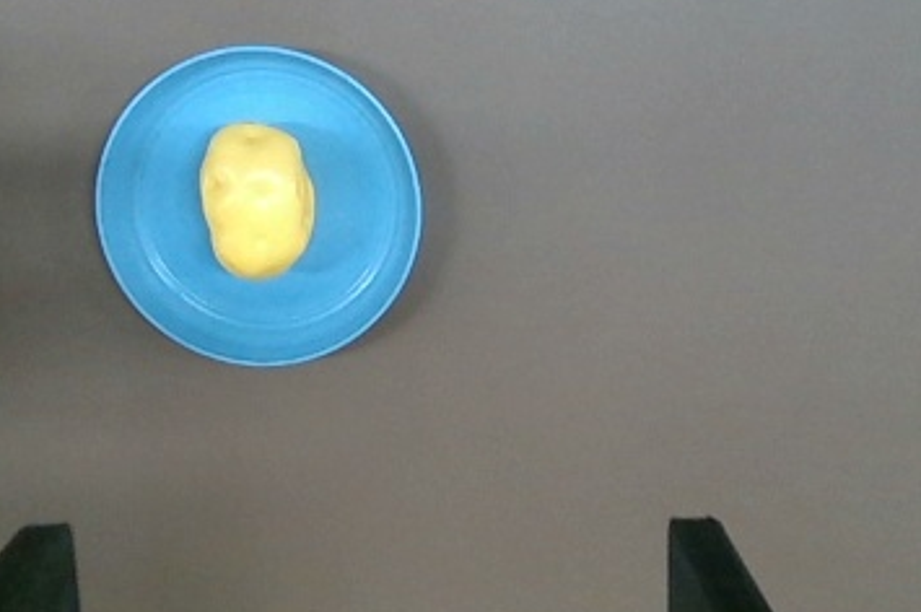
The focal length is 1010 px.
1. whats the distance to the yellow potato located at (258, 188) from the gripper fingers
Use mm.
approx. 411mm
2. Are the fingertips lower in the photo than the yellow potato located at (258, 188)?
yes
